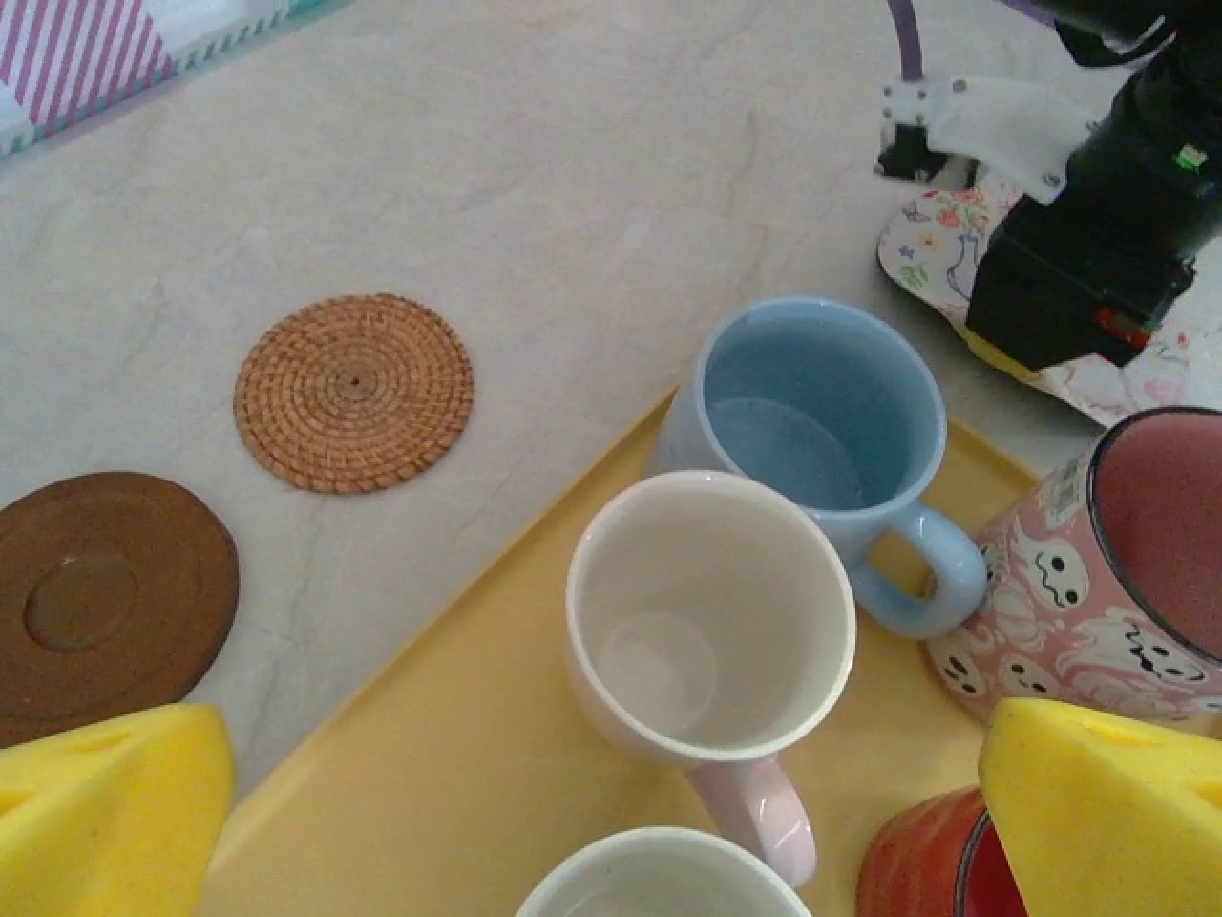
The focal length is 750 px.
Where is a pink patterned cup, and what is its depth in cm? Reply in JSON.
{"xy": [1100, 612], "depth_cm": 21.4}
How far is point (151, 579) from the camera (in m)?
0.292
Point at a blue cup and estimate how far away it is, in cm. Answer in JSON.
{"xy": [808, 400], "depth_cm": 33.4}
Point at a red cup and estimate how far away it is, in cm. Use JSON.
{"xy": [936, 860], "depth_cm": 21.1}
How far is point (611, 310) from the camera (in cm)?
38.1
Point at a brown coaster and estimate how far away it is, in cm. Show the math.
Location: (354, 396)
Edge pixels: (235, 393), (472, 393)
Size in the image = 472 - 235 = 237 px
Actual size: about 10.7 cm
Depth = focal length * actual size / size in the image = 750 * 10.7 / 237 = 33.9 cm
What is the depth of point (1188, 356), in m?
0.397
